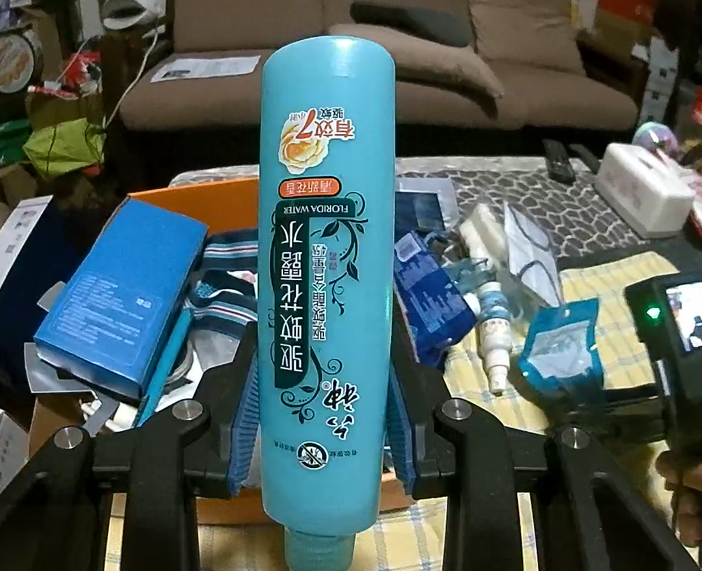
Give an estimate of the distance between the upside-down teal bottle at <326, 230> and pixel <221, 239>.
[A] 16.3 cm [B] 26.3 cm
B
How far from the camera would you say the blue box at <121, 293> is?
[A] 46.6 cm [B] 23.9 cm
B
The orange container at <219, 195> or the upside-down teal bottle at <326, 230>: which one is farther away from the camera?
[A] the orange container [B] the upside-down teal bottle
A
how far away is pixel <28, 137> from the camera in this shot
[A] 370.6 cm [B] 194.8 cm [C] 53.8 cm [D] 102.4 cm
D
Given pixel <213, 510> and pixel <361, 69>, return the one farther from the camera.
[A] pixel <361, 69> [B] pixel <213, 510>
B
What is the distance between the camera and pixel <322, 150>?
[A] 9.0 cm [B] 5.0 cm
A
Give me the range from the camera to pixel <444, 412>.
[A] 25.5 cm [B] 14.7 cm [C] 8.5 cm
C
